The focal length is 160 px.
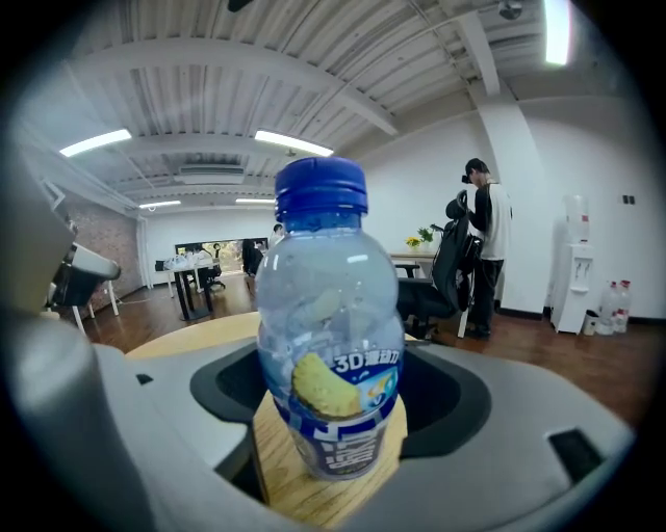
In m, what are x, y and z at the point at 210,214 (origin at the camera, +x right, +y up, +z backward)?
(-3.754, 1.516, -3.968)

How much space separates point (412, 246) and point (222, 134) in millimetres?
3213

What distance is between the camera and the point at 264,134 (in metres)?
1.472

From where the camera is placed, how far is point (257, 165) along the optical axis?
3.063 meters

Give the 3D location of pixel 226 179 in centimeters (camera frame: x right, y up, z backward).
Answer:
(-232.8, 184.0, -277.6)

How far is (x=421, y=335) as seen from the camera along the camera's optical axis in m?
1.145

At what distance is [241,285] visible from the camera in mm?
3514

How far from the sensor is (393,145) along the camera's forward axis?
2071 millimetres

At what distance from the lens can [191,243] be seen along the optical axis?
374.5cm

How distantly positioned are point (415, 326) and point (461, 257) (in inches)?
27.97

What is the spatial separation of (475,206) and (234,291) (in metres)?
3.892

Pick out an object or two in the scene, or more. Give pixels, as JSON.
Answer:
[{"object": "bottle", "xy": [328, 342]}]

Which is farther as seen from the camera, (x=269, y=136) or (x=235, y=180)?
(x=235, y=180)

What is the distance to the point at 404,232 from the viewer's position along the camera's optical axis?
229.7 centimetres

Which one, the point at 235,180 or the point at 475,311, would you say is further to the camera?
the point at 235,180

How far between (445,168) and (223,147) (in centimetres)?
326.5

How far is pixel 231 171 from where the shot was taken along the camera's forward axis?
8.611 ft

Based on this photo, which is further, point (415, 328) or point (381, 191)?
point (381, 191)
